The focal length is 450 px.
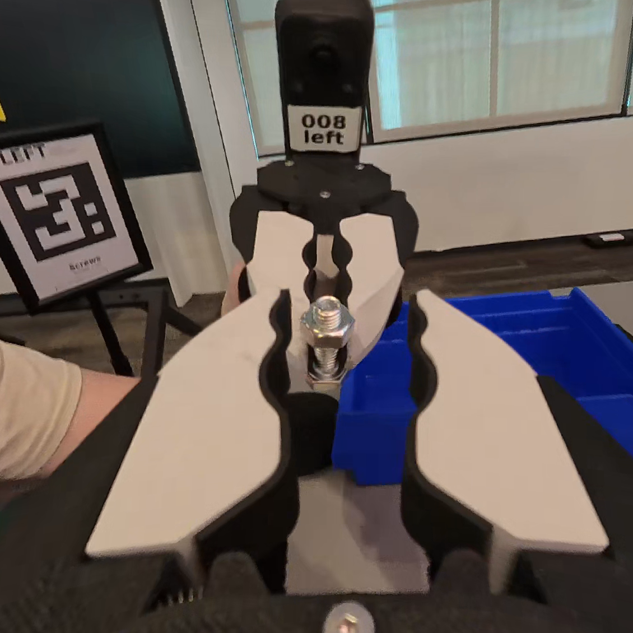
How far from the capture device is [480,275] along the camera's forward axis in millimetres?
2634

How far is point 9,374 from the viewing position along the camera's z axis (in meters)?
0.402

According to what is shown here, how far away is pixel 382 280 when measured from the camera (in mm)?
184

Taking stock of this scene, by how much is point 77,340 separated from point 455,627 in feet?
9.462

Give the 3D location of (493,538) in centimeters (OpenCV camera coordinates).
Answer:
(2.6, 3.2, 6.2)

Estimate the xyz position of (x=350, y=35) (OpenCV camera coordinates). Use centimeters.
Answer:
(1.7, -12.6, 20.2)

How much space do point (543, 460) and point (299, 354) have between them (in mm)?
102

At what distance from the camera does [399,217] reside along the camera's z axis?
0.733 feet

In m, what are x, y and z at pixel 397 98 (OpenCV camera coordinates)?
(0.510, -1.322, 2.689)

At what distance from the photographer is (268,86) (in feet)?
8.920

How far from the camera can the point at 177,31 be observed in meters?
2.335

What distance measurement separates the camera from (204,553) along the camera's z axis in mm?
65

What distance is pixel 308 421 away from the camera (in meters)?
0.518

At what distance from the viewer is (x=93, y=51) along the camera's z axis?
131.3 cm
